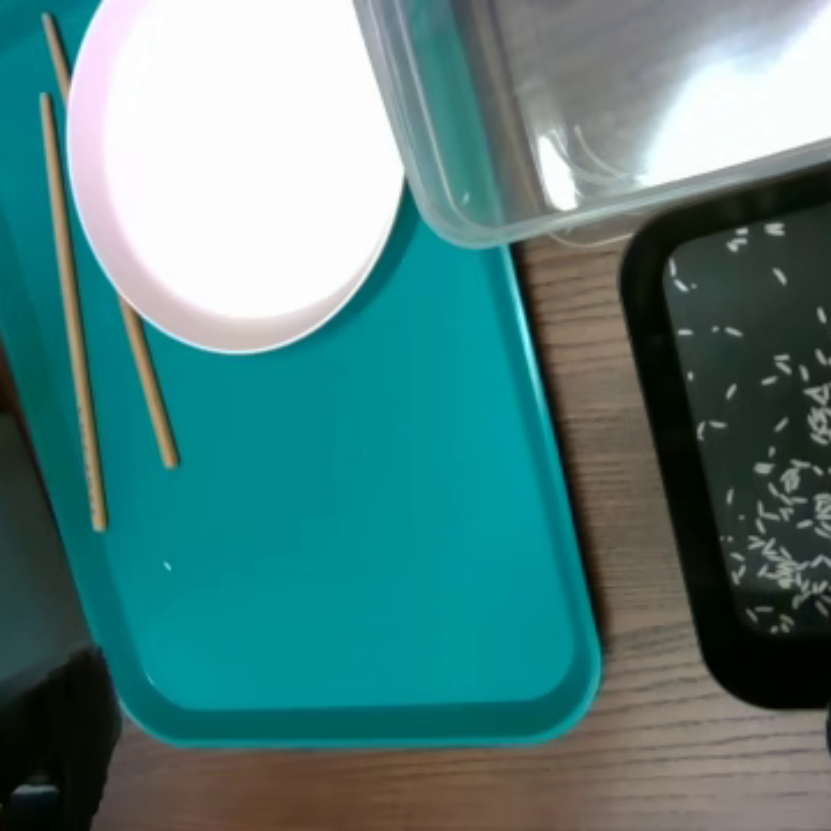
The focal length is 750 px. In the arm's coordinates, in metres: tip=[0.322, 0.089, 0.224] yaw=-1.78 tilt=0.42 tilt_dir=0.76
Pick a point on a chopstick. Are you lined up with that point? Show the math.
Chopstick: pixel (51, 42)
Spot straight below the gripper: (664, 395)
Error right in the image ≈ -0.314 m
Error up in the image ≈ 0.163 m
Image right, in the arm's axes = (cos(yaw), sin(yaw)) = (cos(-1.78), sin(-1.78)) = (-0.208, -0.978)
Image up, in the arm's axes = (-sin(yaw), cos(yaw)) = (0.978, -0.208)
Move = error right · image right + error up · image up = -0.314 · (-0.208, -0.978) + 0.163 · (0.978, -0.208) = (0.225, 0.273) m
New position = tip + move = (0.322, 0.089) + (0.225, 0.273) = (0.547, 0.362) m
Distance to move = √(0.225² + 0.273²) = 0.354 m
Lined up (within 0.02 m)? 0.354 ≥ 0.02, so no
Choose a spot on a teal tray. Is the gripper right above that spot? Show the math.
Teal tray: pixel (328, 578)
Spot straight below the gripper: (664, 395)
Error right in the image ≈ -0.162 m
Error up in the image ≈ -0.107 m
Image right, in the arm's axes = (cos(yaw), sin(yaw)) = (cos(-1.78), sin(-1.78)) = (-0.208, -0.978)
Image up, in the arm's axes = (-sin(yaw), cos(yaw)) = (0.978, -0.208)
Move = error right · image right + error up · image up = -0.162 · (-0.208, -0.978) + (-0.107) · (0.978, -0.208) = (-0.071, 0.181) m
New position = tip + move = (0.322, 0.089) + (-0.071, 0.181) = (0.251, 0.270) m
Distance to move = √((-0.071)² + 0.181²) = 0.194 m
Lined up (within 0.02 m)? 0.194 ≥ 0.02, so no
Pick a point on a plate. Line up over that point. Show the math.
Plate: pixel (236, 169)
Spot straight below the gripper: (664, 395)
Error right in the image ≈ -0.203 m
Error up in the image ≈ 0.096 m
Image right, in the arm's axes = (cos(yaw), sin(yaw)) = (cos(-1.78), sin(-1.78)) = (-0.208, -0.978)
Image up, in the arm's axes = (-sin(yaw), cos(yaw)) = (0.978, -0.208)
Move = error right · image right + error up · image up = -0.203 · (-0.208, -0.978) + 0.096 · (0.978, -0.208) = (0.136, 0.179) m
New position = tip + move = (0.322, 0.089) + (0.136, 0.179) = (0.458, 0.268) m
Distance to move = √(0.136² + 0.179²) = 0.225 m
Lined up already (within 0.02 m)? 0.225 ≥ 0.02, so no
